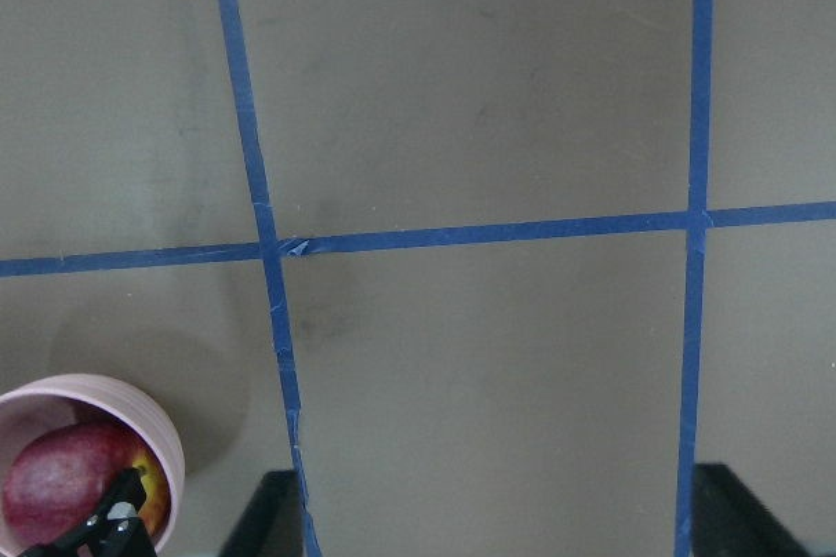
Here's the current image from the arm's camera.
Question: so is the bowl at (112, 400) left of the tool tip or what
(Y/N)
Answer: Y

Question: how far the apple from gripper fingers
A rough figure will do.
Answer: roughly 27 cm

Question: Checking: how far is the bowl from my camera right now? A rough figure will do.
Answer: roughly 33 cm

